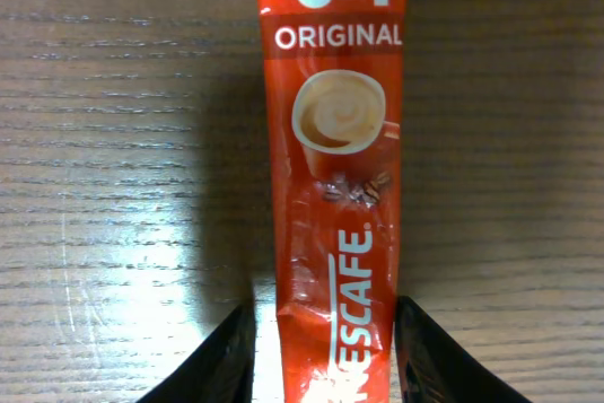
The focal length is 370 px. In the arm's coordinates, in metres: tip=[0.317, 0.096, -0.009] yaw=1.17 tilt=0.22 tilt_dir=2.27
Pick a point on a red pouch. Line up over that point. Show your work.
Red pouch: pixel (332, 35)
Spot straight below the gripper: (314, 332)
Offset right in the picture ≈ 0.002 m
Offset up in the picture ≈ 0.069 m
Picture right, in the arm's axes = (cos(yaw), sin(yaw)) = (cos(1.17), sin(1.17)) = (0.390, 0.921)
Picture up, in the arm's axes = (-sin(yaw), cos(yaw)) = (-0.921, 0.390)
Move = offset right * picture right + offset up * picture up = 0.002 * (0.390, 0.921) + 0.069 * (-0.921, 0.390) = (-0.063, 0.029) m
Goal = tip + move = (0.317, 0.096) + (-0.063, 0.029) = (0.254, 0.125) m
Distance to move = sqrt((-0.063)^2 + 0.029^2) = 0.069 m
Lined up before moving (within 0.02 m)? 0.069 >= 0.02, so no
